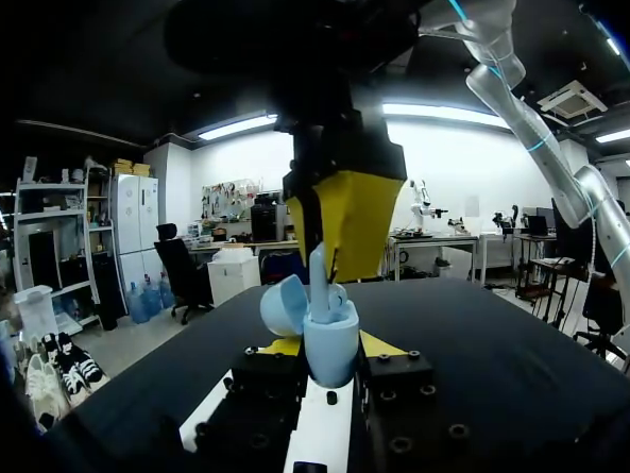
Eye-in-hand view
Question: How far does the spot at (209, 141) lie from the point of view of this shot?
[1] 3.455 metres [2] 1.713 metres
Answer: [1] 3.455 metres

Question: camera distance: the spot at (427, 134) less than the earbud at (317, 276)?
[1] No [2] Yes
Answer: [1] No

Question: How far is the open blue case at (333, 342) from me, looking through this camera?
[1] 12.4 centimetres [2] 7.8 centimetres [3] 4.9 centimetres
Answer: [2] 7.8 centimetres

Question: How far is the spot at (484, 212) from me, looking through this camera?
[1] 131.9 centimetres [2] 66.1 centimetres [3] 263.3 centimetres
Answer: [3] 263.3 centimetres

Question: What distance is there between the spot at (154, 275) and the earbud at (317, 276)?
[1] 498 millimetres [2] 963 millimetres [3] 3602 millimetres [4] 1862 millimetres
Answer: [3] 3602 millimetres

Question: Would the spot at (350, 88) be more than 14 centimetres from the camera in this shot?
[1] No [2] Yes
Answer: [1] No

